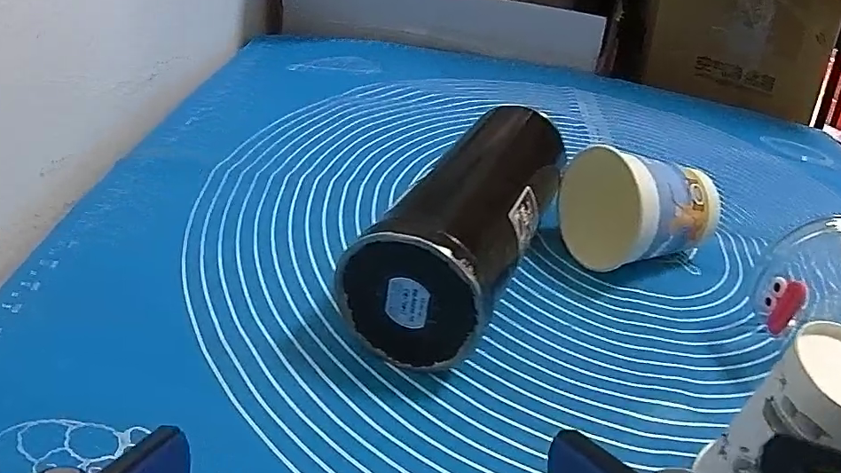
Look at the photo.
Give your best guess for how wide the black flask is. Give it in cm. 5.7 cm
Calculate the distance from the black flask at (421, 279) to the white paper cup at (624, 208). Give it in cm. 13.8 cm
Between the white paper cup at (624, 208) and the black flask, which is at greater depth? the white paper cup
